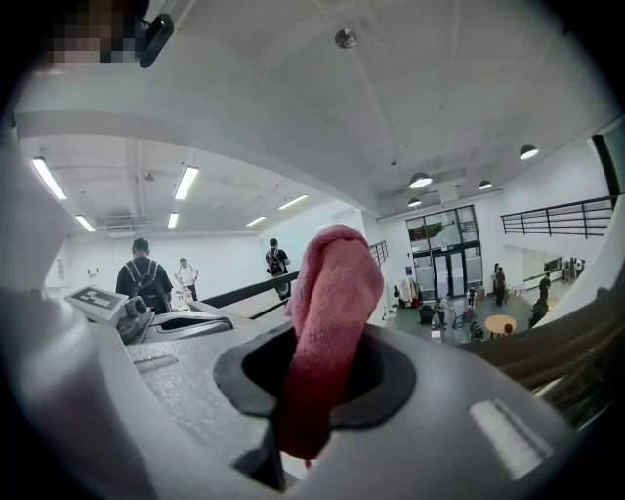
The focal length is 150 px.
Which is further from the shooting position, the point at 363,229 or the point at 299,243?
the point at 299,243

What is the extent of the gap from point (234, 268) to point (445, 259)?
9.56m

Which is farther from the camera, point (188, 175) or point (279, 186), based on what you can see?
point (279, 186)

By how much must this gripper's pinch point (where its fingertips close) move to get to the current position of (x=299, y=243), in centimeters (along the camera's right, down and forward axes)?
(-70.2, -11.5, 571.2)

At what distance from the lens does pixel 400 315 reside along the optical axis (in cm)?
527.1

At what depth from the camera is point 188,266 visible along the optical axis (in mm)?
3376

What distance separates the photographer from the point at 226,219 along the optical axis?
18.951ft

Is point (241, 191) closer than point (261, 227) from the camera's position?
Yes

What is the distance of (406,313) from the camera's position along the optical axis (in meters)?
5.25

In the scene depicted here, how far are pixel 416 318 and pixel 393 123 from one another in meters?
6.23

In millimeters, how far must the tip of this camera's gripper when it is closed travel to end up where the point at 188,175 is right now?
2843

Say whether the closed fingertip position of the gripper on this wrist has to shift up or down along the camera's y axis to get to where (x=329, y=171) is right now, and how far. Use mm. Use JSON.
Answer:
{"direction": "up", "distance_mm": 1267}

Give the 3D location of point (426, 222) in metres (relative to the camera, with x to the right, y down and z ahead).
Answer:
(5.041, -1.064, 5.865)

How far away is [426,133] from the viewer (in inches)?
103.59

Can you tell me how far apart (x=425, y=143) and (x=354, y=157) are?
2079mm

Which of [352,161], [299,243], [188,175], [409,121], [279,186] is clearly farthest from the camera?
[299,243]

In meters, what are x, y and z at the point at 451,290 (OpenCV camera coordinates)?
(6.344, 2.144, 5.356)

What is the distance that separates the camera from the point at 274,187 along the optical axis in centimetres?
462.6

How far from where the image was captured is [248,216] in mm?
6571

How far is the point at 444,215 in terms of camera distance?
540.4cm

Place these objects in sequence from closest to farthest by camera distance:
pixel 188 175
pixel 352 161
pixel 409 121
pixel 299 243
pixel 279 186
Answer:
1. pixel 188 175
2. pixel 409 121
3. pixel 352 161
4. pixel 279 186
5. pixel 299 243

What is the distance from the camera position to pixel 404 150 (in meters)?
3.35

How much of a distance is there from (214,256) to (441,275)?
10.10 meters

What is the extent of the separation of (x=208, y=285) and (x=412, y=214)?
9070 millimetres

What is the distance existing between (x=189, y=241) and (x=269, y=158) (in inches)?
221.17

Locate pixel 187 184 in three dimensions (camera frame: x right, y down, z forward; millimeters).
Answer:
(-2230, -1049, 1931)

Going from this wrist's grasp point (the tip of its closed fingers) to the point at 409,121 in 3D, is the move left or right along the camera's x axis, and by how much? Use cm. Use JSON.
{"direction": "right", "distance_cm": 204.0}
